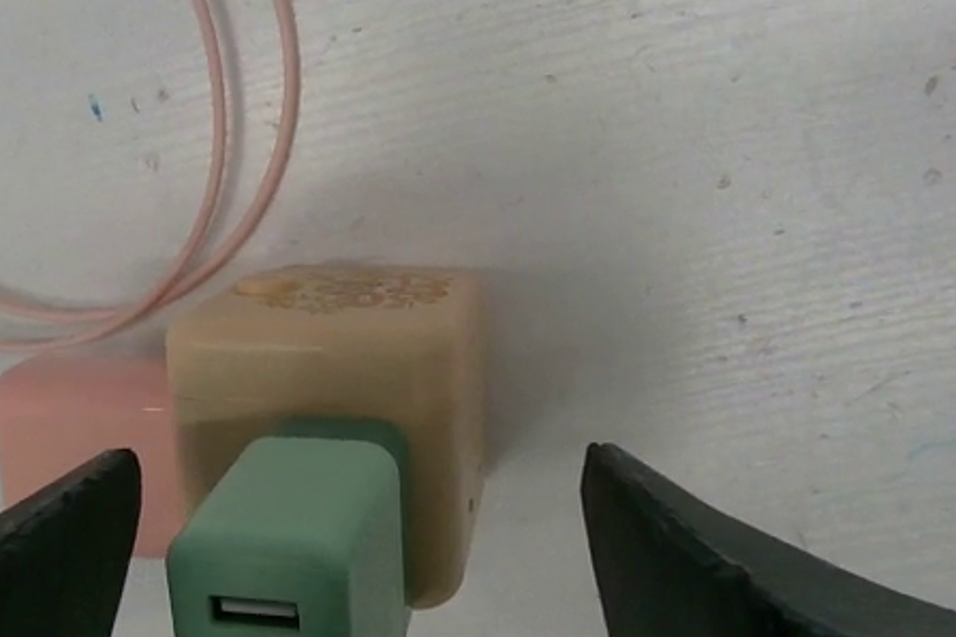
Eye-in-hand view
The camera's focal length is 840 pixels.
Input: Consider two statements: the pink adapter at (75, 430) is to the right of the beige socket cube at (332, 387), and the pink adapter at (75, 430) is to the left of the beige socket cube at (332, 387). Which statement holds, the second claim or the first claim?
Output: the second claim
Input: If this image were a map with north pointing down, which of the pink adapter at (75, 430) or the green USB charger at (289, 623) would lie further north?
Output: the green USB charger
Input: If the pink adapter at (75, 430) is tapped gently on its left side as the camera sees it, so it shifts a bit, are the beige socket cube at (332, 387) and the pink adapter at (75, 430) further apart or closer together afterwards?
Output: closer together
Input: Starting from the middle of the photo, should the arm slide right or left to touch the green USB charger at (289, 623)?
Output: left
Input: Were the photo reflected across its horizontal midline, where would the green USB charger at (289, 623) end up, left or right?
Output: left
